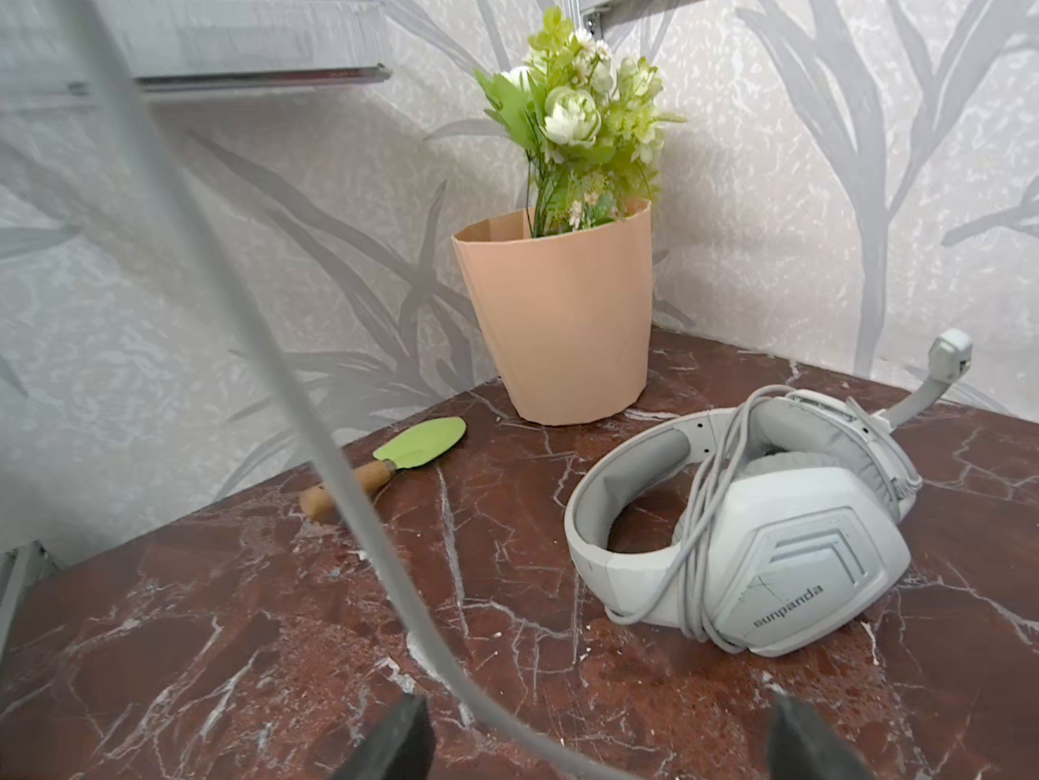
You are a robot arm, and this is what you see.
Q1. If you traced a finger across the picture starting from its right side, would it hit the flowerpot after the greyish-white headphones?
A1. yes

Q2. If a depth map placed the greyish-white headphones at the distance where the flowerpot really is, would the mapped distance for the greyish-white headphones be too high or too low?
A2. too high

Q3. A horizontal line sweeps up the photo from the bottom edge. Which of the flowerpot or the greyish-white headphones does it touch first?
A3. the greyish-white headphones

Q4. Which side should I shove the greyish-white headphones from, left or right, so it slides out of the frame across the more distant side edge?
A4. right

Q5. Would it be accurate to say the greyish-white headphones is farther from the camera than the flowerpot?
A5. no

